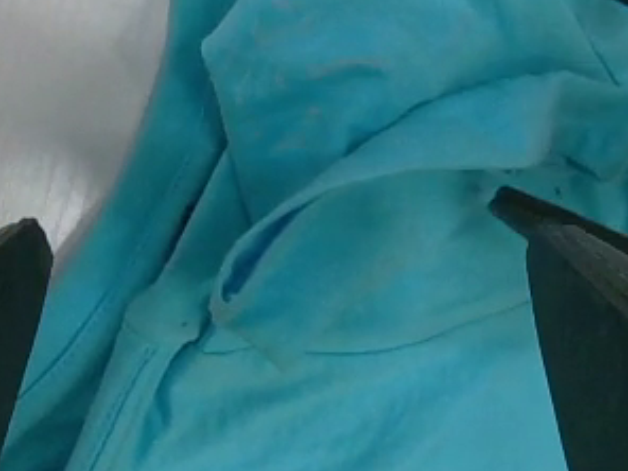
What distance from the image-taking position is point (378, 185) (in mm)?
211

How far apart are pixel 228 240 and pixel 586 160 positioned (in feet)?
0.38

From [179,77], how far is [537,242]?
101 mm

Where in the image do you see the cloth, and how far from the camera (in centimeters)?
(363, 155), 19.7 centimeters

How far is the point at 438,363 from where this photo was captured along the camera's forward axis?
0.27 m

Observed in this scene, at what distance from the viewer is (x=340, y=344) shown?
23.8 cm

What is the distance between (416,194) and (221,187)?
52 millimetres

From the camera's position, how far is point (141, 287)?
0.21 meters

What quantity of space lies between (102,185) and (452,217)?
95mm

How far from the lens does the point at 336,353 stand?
0.795 ft

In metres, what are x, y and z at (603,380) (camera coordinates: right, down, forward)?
(0.039, 0.019, 0.114)

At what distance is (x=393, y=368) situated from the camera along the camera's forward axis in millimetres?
259

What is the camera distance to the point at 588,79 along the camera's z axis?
0.781ft

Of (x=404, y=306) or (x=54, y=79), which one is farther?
(x=404, y=306)

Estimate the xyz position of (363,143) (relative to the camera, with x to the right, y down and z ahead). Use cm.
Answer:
(1.2, -2.3, 20.5)

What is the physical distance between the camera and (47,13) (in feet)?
0.61

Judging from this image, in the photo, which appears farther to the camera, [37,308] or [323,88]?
[323,88]

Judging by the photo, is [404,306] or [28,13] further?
[404,306]
